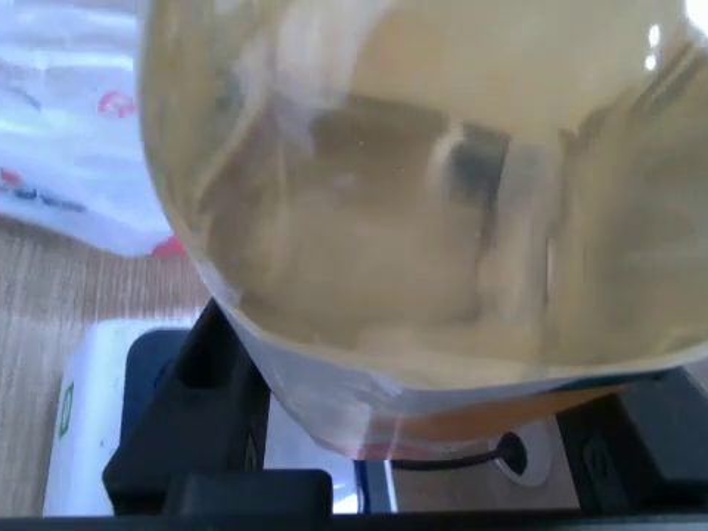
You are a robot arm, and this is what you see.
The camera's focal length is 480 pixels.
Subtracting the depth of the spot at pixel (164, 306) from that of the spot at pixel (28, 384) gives -48 millimeters.
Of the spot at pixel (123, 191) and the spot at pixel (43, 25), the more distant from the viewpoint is the spot at pixel (43, 25).
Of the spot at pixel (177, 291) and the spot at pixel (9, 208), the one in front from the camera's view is the spot at pixel (9, 208).
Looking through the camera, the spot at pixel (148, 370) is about 169 millimeters away.
